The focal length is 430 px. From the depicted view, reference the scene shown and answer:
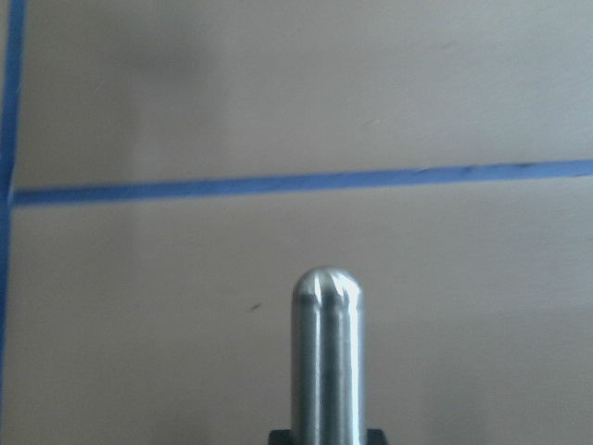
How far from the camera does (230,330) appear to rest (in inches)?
8.84

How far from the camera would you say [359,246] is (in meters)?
0.236

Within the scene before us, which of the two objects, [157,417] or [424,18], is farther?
[424,18]

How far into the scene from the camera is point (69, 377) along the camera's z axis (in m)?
0.216

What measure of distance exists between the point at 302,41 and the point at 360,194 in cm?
9.7

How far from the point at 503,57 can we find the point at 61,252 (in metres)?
0.275

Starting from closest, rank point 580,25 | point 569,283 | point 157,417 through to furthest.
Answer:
1. point 157,417
2. point 569,283
3. point 580,25

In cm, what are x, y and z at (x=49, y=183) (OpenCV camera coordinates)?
(-13.3, -2.3, 23.2)

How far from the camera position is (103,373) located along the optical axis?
0.713 ft

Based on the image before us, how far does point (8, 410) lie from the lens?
0.212 meters

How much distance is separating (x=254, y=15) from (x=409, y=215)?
147 millimetres

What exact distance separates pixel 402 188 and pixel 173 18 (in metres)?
0.165

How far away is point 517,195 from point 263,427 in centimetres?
18.8

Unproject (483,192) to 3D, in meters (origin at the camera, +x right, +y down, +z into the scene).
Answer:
(0.106, -0.019, 0.244)

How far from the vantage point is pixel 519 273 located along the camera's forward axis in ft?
0.781

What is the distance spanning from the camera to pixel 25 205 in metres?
0.229

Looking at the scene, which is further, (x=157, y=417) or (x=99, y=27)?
(x=99, y=27)

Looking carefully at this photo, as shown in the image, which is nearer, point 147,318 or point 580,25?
point 147,318

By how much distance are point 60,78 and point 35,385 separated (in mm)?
165

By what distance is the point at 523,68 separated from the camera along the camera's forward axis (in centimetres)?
25.7

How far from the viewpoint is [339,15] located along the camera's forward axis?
25.6 centimetres

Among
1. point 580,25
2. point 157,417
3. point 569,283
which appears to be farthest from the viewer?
point 580,25

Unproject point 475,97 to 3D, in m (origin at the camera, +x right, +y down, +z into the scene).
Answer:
(0.105, -0.075, 0.253)
